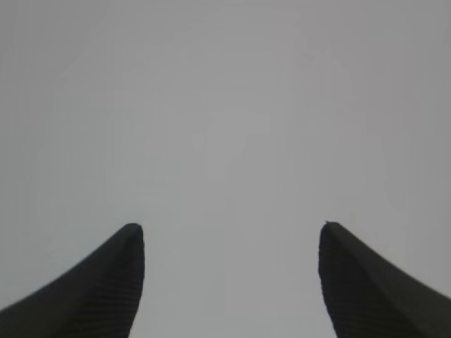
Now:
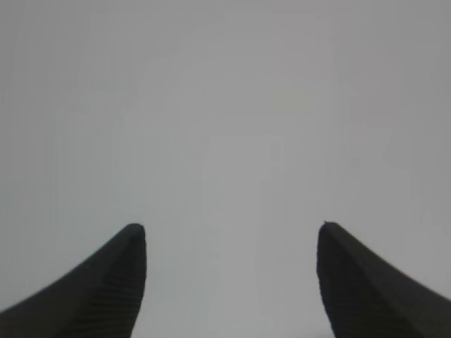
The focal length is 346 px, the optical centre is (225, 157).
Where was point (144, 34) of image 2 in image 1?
out of view
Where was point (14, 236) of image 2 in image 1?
out of view
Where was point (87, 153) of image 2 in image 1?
out of view
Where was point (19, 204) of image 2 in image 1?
out of view
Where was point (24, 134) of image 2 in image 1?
out of view
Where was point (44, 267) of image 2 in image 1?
out of view
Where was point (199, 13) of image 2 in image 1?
out of view
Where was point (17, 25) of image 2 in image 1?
out of view
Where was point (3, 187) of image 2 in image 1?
out of view
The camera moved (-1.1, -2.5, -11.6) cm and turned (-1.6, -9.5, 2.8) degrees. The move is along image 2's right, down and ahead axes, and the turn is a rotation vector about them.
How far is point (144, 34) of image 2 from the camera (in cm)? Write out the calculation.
Match in image 1: out of view, so can't triangulate
Depth ≈ 64.5 cm
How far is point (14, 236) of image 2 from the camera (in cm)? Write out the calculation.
Match in image 1: out of view, so can't triangulate
Depth ≈ 63.3 cm
